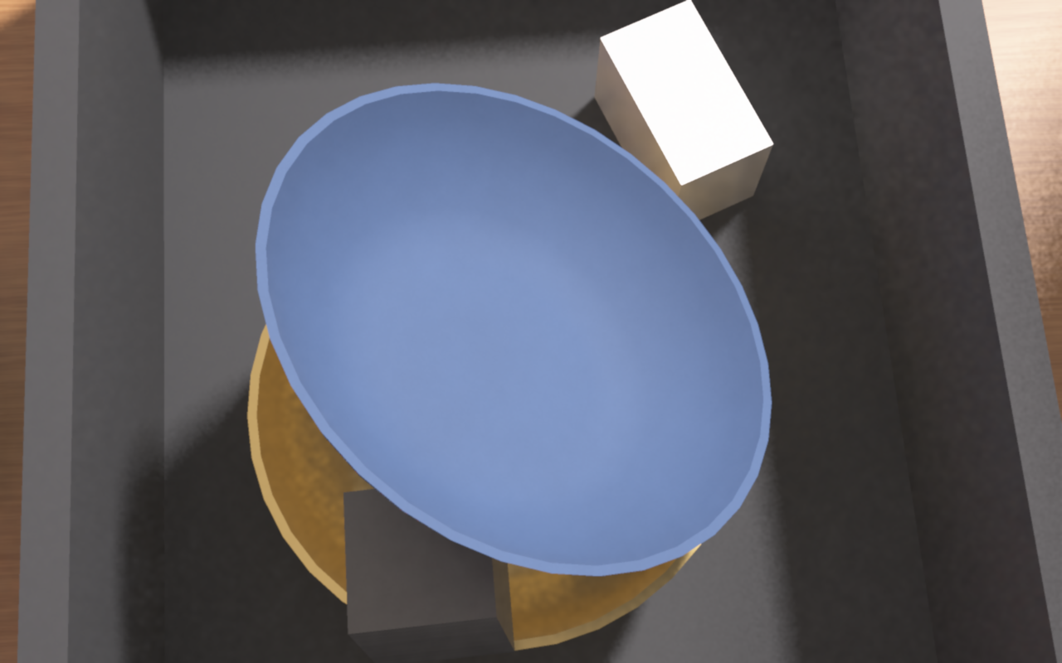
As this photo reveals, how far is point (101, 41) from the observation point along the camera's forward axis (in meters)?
0.495

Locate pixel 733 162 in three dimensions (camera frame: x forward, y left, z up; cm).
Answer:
(53.0, -7.3, 6.1)

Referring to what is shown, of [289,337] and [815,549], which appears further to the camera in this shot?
[815,549]

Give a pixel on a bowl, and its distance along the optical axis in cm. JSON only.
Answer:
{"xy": [513, 329], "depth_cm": 47.2}

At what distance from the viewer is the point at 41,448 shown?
426mm

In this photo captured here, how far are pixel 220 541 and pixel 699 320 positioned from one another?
0.631 ft

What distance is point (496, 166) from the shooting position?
0.486 metres

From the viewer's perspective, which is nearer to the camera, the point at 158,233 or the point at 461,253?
the point at 461,253

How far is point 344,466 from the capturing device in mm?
530

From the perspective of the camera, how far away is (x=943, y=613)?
513 millimetres

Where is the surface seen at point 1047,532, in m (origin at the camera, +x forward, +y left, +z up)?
(0.421, -0.147, -0.057)

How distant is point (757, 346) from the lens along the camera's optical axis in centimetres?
47.3

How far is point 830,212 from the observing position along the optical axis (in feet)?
1.889

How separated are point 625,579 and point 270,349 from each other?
0.143m

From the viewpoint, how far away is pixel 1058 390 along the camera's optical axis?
1.831ft

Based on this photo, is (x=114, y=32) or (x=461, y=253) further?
(x=114, y=32)

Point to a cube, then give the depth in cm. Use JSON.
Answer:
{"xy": [419, 588], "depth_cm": 42.9}

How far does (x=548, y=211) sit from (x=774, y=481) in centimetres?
13.6

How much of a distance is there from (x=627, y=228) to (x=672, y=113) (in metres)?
0.063
